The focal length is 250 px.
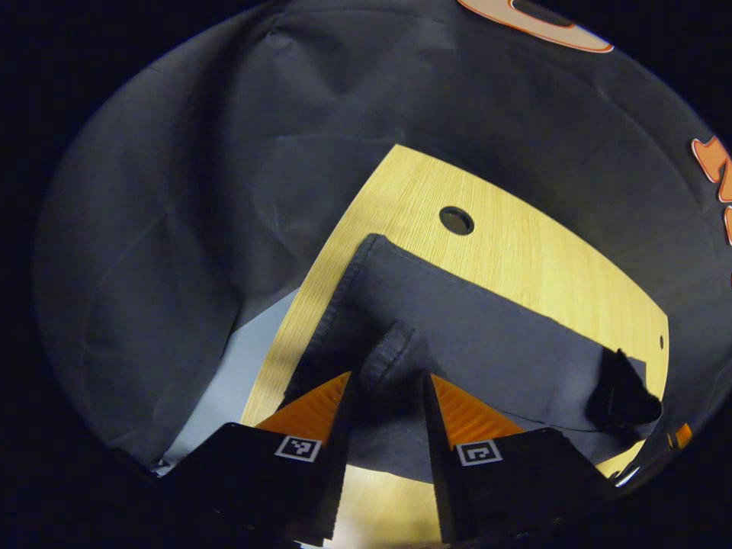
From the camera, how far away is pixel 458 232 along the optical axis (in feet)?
1.037

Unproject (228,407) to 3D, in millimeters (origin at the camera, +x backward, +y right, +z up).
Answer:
(-763, -603, -620)

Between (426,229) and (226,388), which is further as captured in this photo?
(226,388)

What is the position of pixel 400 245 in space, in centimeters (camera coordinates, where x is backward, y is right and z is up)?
(-28.5, 4.1, 4.0)

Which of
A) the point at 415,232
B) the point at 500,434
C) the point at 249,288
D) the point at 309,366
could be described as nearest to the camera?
the point at 500,434

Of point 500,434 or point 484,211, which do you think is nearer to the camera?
point 500,434

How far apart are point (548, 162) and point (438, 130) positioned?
0.189 meters

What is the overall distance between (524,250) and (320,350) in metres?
0.343

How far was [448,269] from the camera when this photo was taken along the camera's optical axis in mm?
283

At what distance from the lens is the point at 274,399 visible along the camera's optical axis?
7.38 inches

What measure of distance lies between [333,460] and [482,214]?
38.6 cm

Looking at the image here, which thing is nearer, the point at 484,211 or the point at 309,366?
the point at 309,366

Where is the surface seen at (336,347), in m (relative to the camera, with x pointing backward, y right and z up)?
(-0.215, -0.028, -0.076)

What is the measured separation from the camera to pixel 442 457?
6.4 cm

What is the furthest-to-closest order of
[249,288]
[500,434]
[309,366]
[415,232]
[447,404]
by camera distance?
[249,288] > [415,232] > [309,366] > [447,404] > [500,434]

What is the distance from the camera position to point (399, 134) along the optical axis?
348 millimetres

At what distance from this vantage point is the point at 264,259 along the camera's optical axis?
71.9cm

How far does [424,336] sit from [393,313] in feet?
0.136

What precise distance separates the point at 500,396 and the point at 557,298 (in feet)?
0.722

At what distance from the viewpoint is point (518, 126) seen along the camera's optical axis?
24.3 centimetres

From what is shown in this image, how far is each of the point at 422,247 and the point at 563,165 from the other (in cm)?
28.5

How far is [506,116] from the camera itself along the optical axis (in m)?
0.241

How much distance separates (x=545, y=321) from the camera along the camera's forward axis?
0.264m
